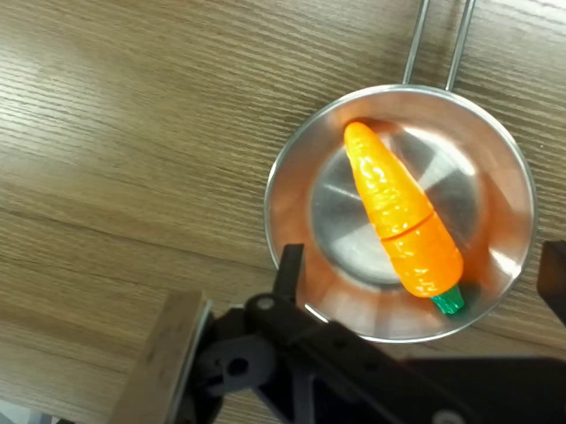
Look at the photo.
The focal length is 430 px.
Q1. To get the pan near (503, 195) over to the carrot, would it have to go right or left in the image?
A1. Left.

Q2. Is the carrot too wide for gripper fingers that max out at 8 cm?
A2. No.

